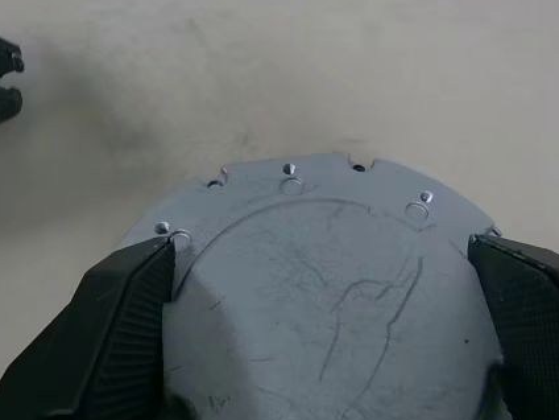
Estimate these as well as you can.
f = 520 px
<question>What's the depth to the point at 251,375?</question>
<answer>8.6 cm.</answer>
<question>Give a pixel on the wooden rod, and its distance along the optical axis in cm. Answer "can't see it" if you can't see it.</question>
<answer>can't see it</answer>
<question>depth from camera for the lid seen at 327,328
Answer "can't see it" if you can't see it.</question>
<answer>9.0 cm.</answer>
